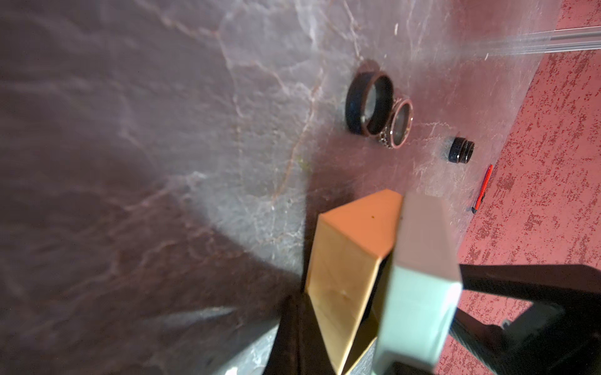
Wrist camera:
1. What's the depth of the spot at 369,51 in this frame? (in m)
0.080 m
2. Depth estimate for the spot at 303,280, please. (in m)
0.097 m
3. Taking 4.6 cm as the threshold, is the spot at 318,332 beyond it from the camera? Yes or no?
yes
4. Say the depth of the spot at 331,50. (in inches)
2.7 in
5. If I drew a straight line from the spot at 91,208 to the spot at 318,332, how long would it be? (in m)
0.071 m
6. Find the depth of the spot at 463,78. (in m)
0.165 m
